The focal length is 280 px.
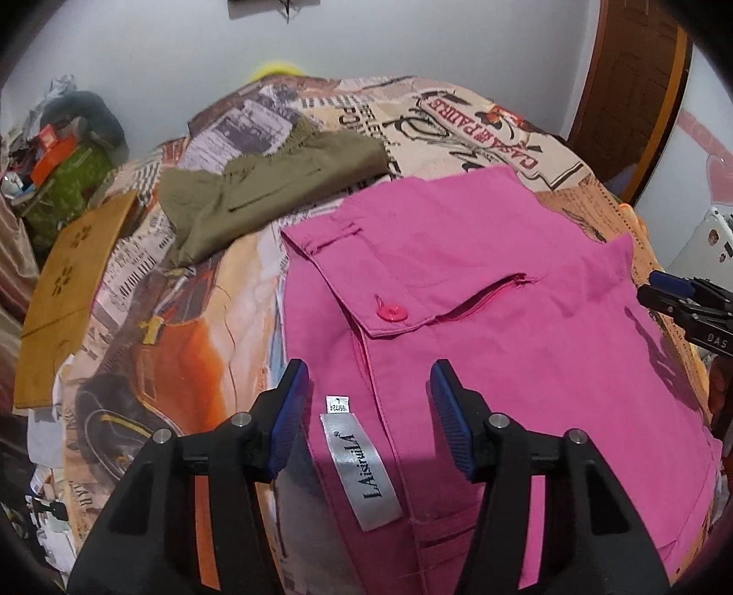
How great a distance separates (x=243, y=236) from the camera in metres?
0.284

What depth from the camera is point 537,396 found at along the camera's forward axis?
12.7 cm

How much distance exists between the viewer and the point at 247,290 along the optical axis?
22.0 cm

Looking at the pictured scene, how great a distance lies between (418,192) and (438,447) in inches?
9.70

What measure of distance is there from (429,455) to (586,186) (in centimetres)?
47.8

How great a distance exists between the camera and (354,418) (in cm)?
12.1

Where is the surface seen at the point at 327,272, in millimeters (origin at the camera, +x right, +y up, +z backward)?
(-26, 15, -182)

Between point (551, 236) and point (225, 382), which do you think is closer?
point (225, 382)

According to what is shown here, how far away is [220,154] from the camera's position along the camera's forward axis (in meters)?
0.422

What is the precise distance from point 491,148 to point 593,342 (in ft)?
1.242

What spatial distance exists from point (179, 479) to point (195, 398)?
15.0 cm

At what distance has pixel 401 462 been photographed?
103 mm

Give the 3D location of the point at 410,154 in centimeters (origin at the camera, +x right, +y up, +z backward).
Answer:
(5.8, 19.3, -35.0)

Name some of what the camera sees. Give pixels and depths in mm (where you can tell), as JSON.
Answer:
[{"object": "brown cardboard sheet", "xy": [69, 284]}, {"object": "printed bedspread", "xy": [220, 321], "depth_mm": 207}, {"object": "pink button", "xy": [391, 314], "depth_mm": 156}, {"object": "silver brand label", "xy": [362, 472], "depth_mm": 99}, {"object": "wooden door", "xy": [637, 87]}]

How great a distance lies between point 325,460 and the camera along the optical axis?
0.103 m

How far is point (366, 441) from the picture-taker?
4.33 inches

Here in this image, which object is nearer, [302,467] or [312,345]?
[302,467]

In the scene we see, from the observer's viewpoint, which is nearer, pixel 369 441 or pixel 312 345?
pixel 369 441
